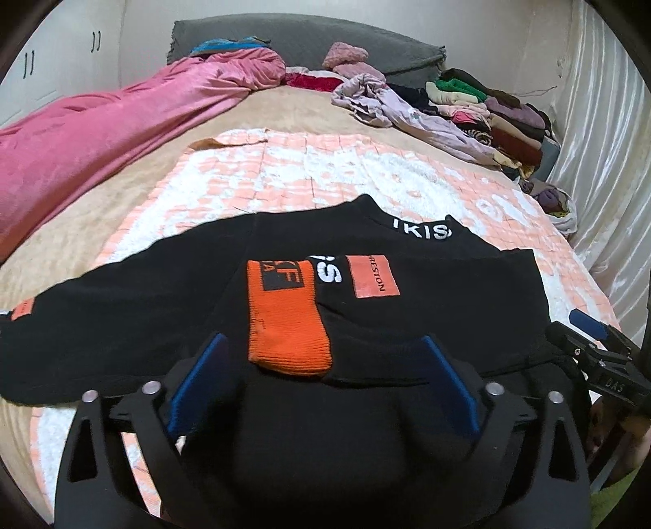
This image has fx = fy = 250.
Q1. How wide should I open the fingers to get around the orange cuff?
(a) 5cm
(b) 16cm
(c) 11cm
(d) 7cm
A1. a

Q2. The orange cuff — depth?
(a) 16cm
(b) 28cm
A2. a

